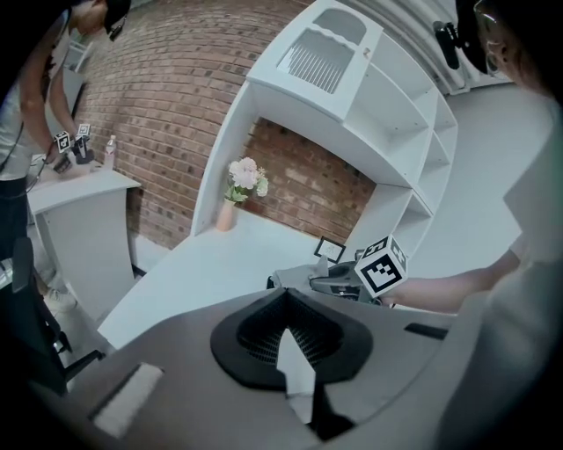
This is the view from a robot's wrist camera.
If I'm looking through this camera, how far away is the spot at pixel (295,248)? I'd estimate 26.6 in.
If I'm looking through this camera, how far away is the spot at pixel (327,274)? I'd estimate 11.2 in.
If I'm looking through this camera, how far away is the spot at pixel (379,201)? I'd estimate 23.0 in.
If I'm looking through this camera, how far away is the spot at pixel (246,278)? I'd estimate 13.5 in.
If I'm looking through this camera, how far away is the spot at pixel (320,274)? I'd estimate 11.5 in.
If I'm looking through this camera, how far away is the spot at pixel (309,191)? I'd estimate 27.3 in.
